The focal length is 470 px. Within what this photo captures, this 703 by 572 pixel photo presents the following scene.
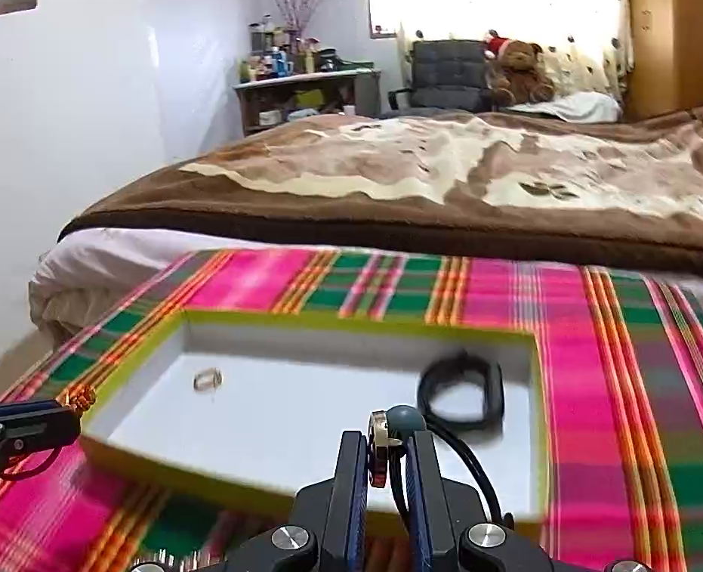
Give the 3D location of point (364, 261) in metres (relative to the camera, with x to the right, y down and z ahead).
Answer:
(0.013, -0.026, 0.484)

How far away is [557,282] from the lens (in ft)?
1.330

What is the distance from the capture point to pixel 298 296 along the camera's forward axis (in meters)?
0.433

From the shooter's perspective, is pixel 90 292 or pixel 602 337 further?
pixel 90 292

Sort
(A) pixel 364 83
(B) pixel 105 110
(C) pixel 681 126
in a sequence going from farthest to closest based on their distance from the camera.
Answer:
(A) pixel 364 83 → (B) pixel 105 110 → (C) pixel 681 126

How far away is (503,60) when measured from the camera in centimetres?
222.1

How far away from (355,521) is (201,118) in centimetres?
242.3

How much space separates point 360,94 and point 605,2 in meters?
1.493

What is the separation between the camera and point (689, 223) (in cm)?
64.2

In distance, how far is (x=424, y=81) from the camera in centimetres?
240.9

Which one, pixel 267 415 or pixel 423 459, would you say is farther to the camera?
pixel 267 415

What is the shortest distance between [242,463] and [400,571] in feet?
0.374

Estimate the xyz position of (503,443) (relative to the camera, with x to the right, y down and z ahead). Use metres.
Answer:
(0.088, 0.090, 0.248)

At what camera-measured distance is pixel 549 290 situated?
0.396 m

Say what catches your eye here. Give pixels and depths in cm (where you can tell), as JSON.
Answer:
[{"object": "teal bead", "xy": [405, 422], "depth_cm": 12.3}, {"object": "gold ring", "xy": [208, 380]}, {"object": "black band", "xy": [461, 391]}]

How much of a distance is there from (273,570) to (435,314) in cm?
32.9

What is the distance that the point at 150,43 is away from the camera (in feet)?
5.719

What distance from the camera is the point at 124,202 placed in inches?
32.54
